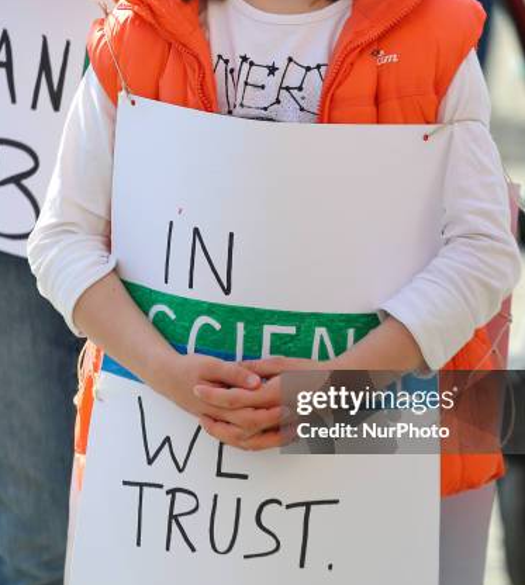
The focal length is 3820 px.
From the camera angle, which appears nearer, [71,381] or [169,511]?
[169,511]

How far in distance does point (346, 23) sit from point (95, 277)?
1.37 ft

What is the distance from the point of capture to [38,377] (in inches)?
204

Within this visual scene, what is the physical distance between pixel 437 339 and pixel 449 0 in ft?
1.31

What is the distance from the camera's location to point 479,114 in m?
4.37

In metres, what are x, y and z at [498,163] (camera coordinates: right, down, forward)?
(0.27, -0.15, 4.42)

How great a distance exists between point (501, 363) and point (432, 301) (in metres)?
0.46

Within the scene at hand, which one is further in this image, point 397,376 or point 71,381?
point 71,381

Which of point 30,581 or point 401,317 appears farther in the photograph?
point 30,581

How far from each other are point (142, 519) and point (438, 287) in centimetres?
47

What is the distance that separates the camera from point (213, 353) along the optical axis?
4.34 m

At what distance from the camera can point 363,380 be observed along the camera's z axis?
426cm

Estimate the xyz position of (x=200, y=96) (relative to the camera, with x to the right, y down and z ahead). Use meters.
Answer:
(-0.07, -0.23, 4.40)

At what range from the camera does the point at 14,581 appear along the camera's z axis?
5283mm

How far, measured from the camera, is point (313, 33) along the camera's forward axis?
441 centimetres

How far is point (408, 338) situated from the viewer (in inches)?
168

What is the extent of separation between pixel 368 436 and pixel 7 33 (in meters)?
0.94

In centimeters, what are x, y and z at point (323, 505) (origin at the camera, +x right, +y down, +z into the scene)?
(7, 24, 434)

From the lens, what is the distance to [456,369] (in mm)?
4470

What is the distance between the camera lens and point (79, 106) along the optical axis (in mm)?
4584

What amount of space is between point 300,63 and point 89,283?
13.9 inches
